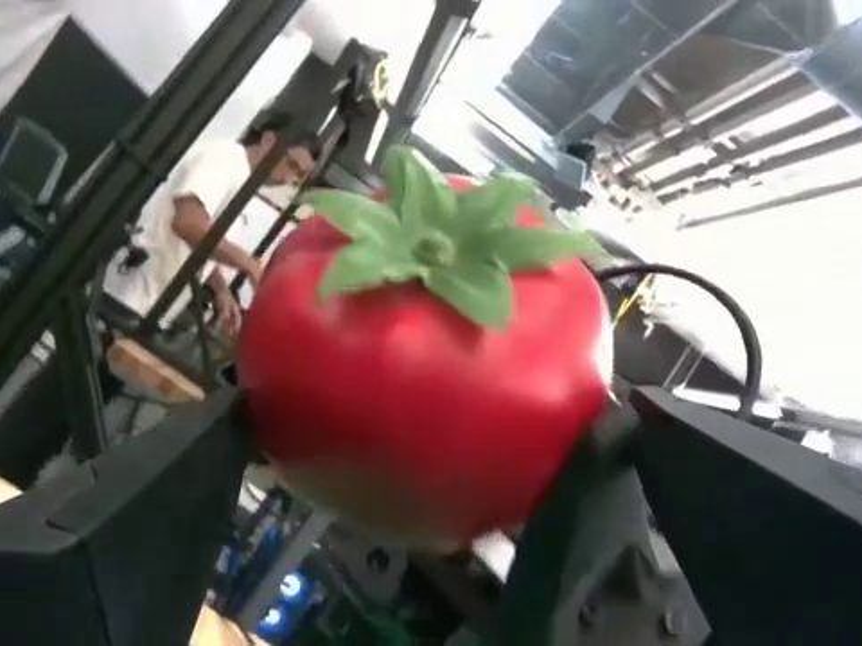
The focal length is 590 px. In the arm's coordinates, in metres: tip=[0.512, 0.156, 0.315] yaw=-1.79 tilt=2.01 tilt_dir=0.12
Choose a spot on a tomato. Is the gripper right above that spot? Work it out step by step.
Tomato: pixel (428, 366)
Where the gripper would land: (381, 531)
Offset right in the image ≈ -0.009 m, after correcting for the viewing angle (in raw pixels, the point is right of the landing spot)
Offset up in the image ≈ -0.025 m, after correcting for the viewing angle (in raw pixels, the point is above the landing spot)
Image right, in the arm's axes = (cos(yaw), sin(yaw)) = (cos(-1.79), sin(-1.79)) = (-0.217, -0.976)
Image up, in the arm's axes = (-sin(yaw), cos(yaw)) = (0.976, -0.217)
Move = offset right × image right + offset up × image up = -0.009 × (-0.217, -0.976) + (-0.025) × (0.976, -0.217) = (-0.022, 0.014) m
Target = tip + move = (0.512, 0.156) + (-0.022, 0.014) = (0.490, 0.170) m
Distance to move = √((-0.022)² + 0.014²) = 0.026 m
Lined up (within 0.02 m)? 0.026 ≥ 0.02, so no
